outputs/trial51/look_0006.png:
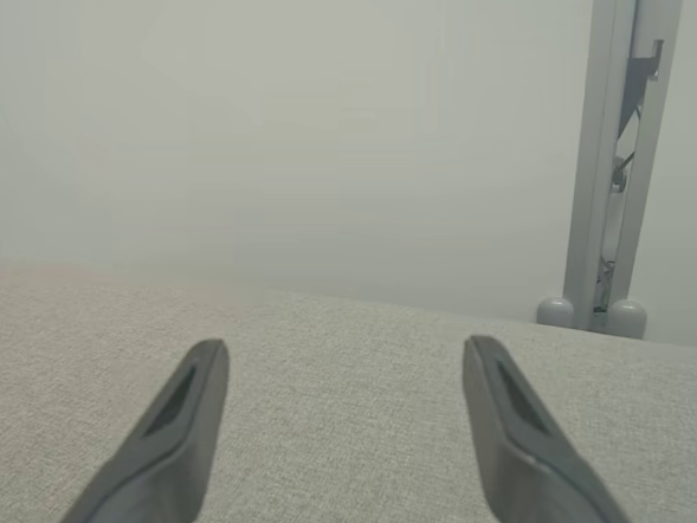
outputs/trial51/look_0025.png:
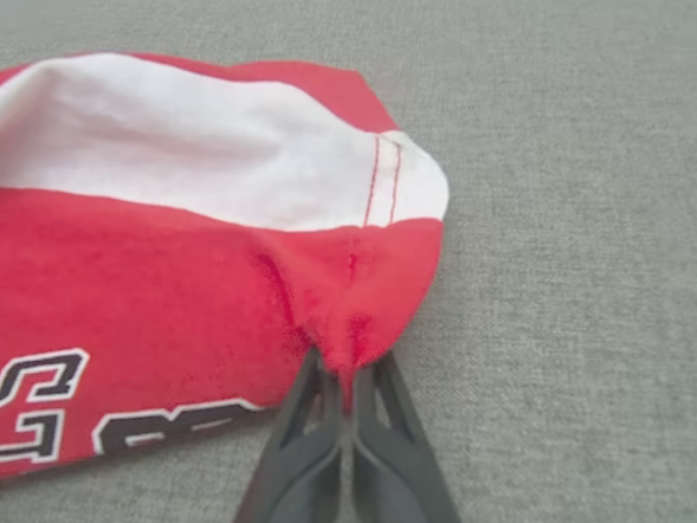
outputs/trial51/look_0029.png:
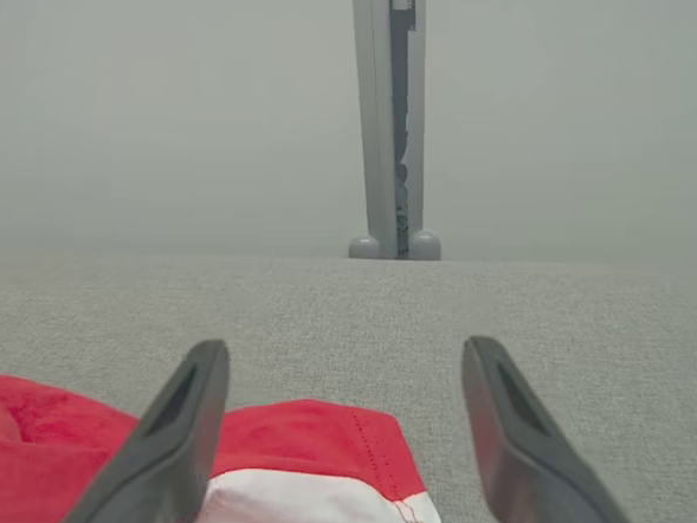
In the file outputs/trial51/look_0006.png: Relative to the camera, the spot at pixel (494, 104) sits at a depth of 59.8 cm.
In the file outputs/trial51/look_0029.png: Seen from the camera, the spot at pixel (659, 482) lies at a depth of 23.0 cm.
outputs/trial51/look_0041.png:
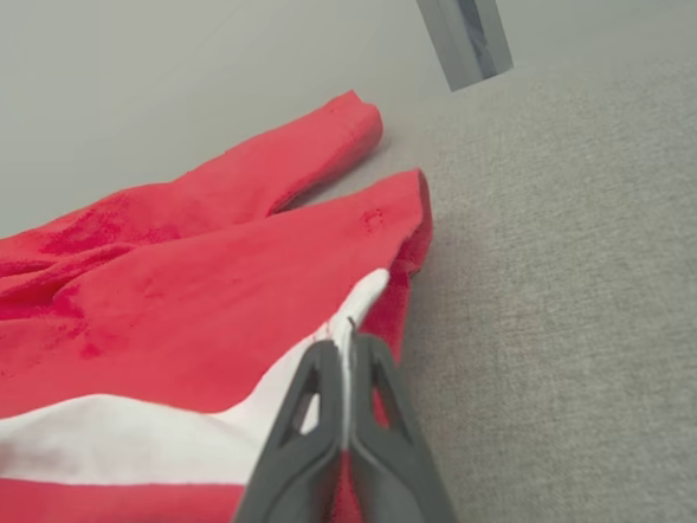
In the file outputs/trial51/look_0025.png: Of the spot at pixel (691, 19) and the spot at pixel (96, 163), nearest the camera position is the spot at pixel (96, 163).
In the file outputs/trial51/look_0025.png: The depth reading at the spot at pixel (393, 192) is 13.8 cm.
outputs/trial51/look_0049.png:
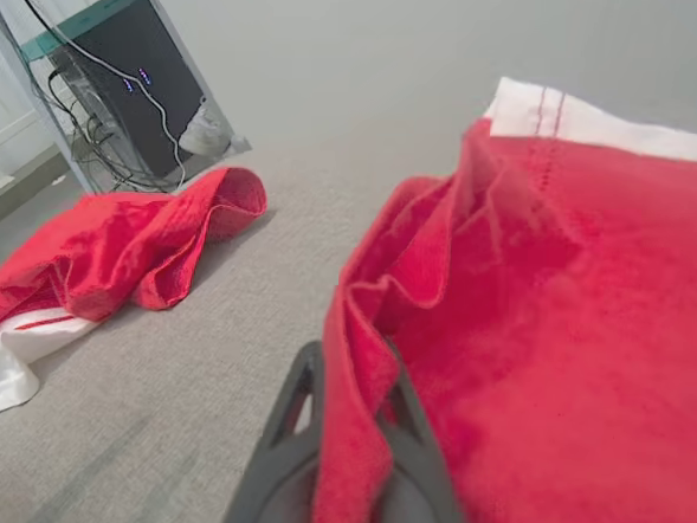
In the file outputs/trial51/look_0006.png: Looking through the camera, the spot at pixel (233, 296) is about 44.7 cm away.
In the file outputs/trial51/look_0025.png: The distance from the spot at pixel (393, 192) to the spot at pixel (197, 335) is 5.5 cm.
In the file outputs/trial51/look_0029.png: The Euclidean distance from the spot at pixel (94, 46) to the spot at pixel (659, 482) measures 67.2 cm.
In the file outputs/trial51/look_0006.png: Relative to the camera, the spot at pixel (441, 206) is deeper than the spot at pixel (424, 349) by 30.7 cm.
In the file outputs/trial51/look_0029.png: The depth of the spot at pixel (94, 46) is 65.5 cm.
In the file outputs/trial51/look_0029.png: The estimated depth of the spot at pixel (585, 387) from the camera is 28.2 cm.
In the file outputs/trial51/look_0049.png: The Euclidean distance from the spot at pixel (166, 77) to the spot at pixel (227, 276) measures 162.2 cm.
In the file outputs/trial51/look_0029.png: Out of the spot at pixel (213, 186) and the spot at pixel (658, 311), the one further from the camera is the spot at pixel (213, 186).
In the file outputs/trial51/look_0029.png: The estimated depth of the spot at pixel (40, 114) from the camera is 70.3 cm.
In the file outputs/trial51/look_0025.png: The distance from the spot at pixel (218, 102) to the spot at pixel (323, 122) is 2.6 cm.
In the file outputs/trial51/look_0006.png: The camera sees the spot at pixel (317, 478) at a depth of 25.1 cm.
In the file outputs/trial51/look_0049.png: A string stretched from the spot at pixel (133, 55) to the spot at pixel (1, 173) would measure 125.6 cm.
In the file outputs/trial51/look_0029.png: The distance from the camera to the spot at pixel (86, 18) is 64.0 cm.
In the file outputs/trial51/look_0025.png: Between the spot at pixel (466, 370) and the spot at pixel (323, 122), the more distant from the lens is the spot at pixel (323, 122).
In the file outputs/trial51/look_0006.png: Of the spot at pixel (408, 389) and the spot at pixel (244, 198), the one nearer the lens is the spot at pixel (408, 389).
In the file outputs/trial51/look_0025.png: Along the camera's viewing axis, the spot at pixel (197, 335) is 12.4 cm out.
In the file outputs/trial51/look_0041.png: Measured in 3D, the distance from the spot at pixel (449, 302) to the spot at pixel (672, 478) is 8.1 cm.
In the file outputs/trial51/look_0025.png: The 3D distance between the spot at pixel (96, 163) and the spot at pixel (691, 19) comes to 20.0 cm.
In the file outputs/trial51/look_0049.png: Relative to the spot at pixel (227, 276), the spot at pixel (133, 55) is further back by 139.1 cm.
